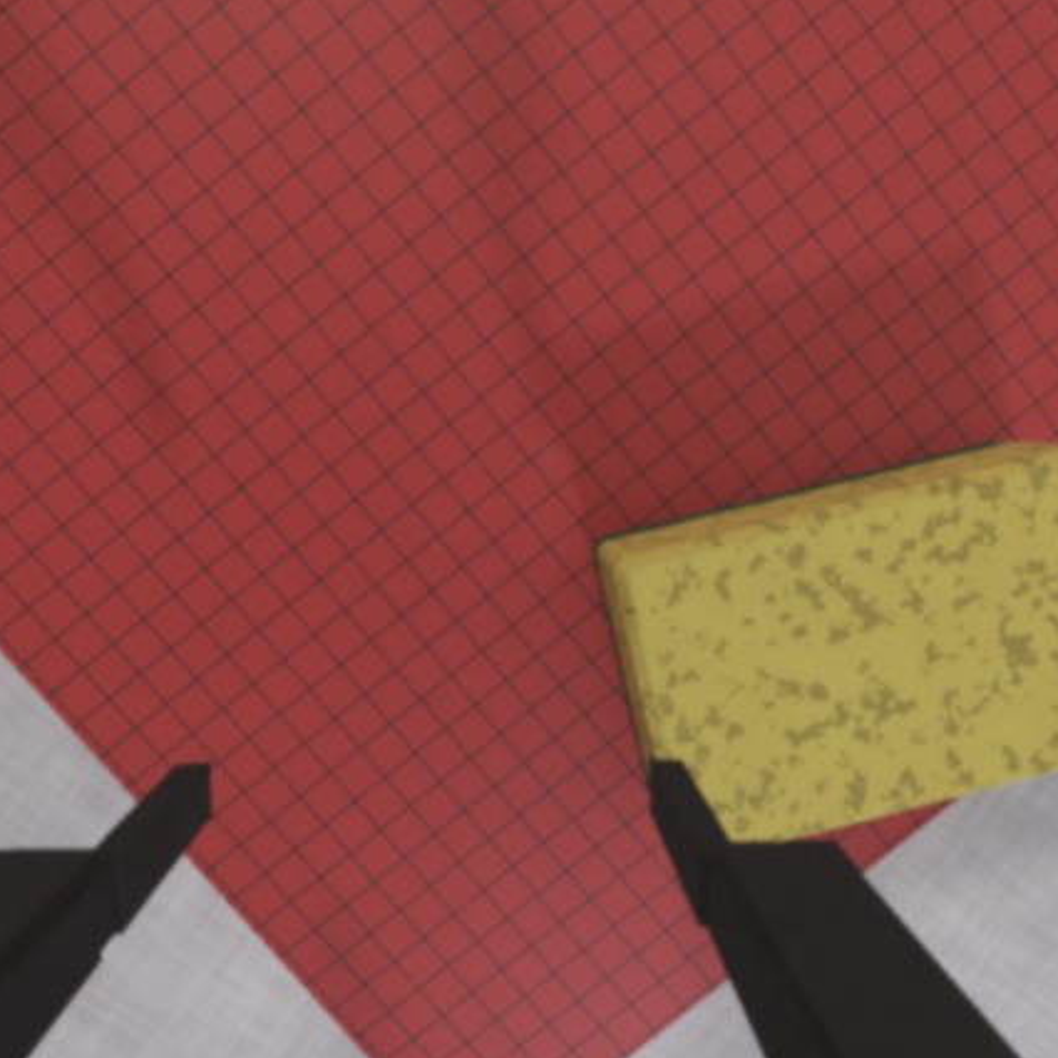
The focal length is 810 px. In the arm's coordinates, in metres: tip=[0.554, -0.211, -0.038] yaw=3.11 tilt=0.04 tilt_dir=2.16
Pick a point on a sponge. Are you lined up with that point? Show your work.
Sponge: pixel (877, 637)
Spot straight below the gripper: (441, 698)
Offset right in the image: about 0.079 m
Offset up in the image: about 0.021 m
Image right, in the arm's axes = (cos(yaw), sin(yaw)) = (cos(3.11), sin(3.11)) = (-1.000, 0.032)
Image up, in the arm's axes = (-sin(yaw), cos(yaw)) = (-0.032, -1.000)
Move = offset right * image right + offset up * image up = 0.079 * (-1.000, 0.032) + 0.021 * (-0.032, -1.000) = (-0.080, -0.018) m
Goal = tip + move = (0.554, -0.211) + (-0.080, -0.018) = (0.474, -0.229) m
Length of the move = sqrt((-0.080)^2 + (-0.018)^2) = 0.082 m
Lined up (within 0.02 m)? 0.082 >= 0.02, so no
